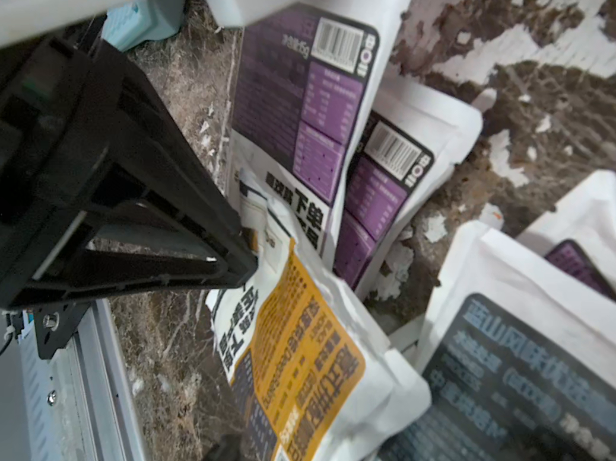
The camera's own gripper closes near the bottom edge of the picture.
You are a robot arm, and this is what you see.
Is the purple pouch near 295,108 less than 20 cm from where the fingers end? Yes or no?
yes

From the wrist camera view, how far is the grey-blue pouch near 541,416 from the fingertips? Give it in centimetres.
4.1 cm

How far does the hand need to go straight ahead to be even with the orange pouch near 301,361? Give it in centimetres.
3.1 cm

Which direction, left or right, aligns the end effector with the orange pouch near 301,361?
left

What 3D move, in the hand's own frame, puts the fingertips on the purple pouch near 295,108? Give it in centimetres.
left 2.7 cm / up 6.1 cm / forward 8.1 cm

